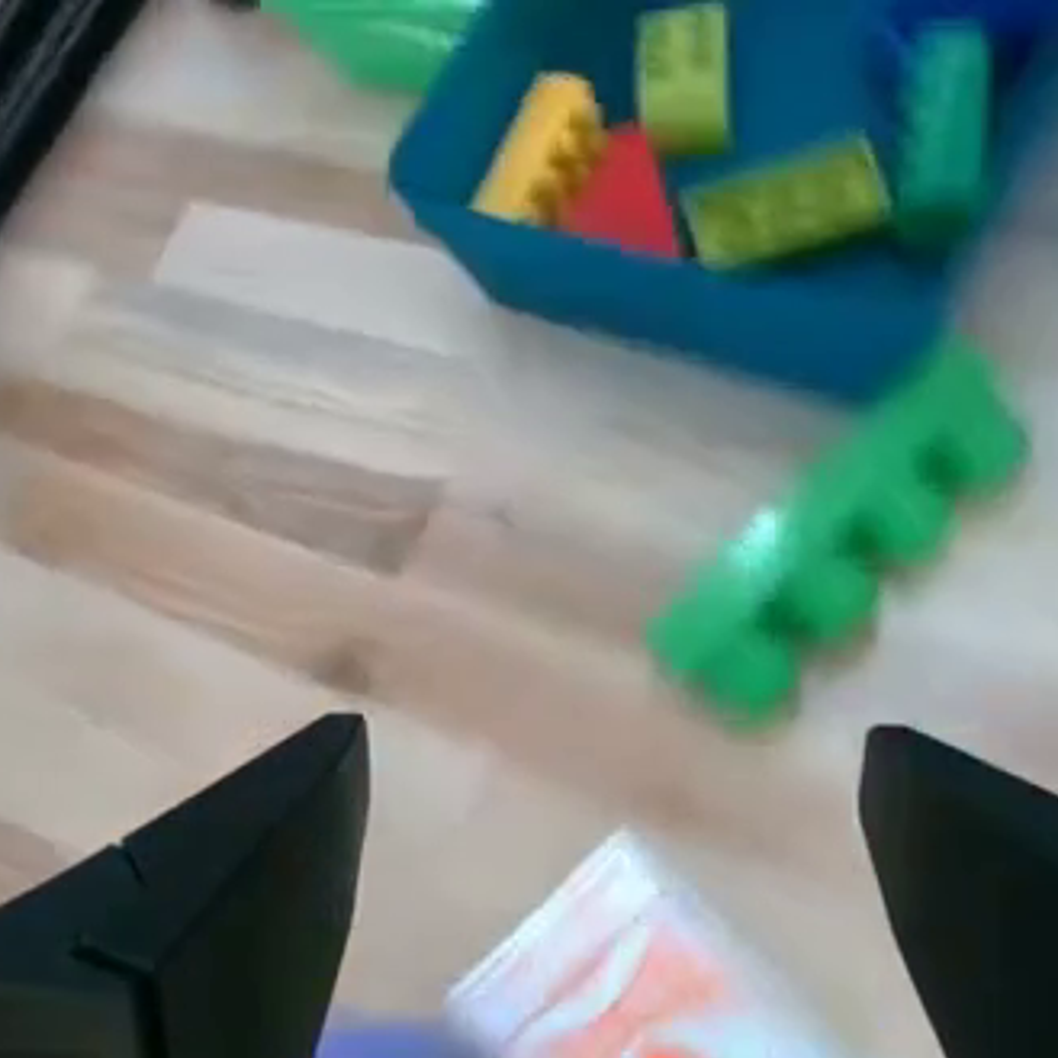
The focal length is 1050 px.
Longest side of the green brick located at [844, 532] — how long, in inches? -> 4.9 in end to end.
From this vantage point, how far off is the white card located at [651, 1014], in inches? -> Somewhere near 10.6 in.
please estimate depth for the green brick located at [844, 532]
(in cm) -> Looks like 29.6 cm.
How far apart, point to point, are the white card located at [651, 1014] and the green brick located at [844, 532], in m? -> Best guess: 0.141 m.
